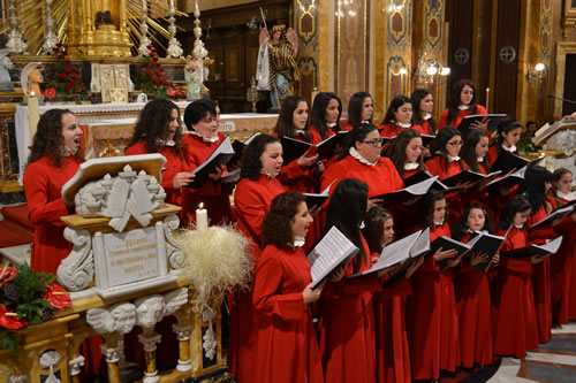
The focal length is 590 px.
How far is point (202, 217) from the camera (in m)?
3.15
